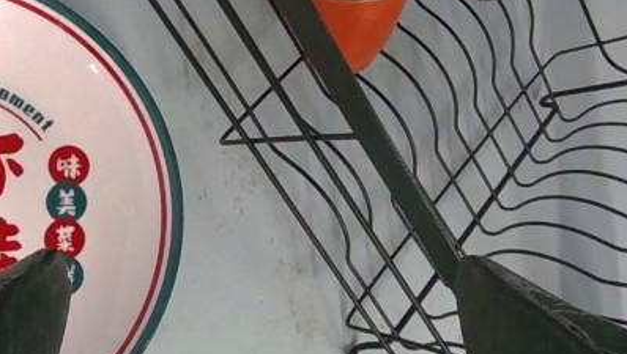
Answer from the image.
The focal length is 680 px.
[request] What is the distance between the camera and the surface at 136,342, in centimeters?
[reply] 29.8 cm
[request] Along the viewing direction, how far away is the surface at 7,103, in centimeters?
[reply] 28.2 cm
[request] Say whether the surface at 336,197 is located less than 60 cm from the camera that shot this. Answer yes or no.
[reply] yes
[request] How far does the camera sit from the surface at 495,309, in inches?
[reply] 4.9 in
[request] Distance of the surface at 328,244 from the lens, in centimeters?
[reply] 41.6 cm
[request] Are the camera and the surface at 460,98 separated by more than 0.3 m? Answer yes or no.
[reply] yes
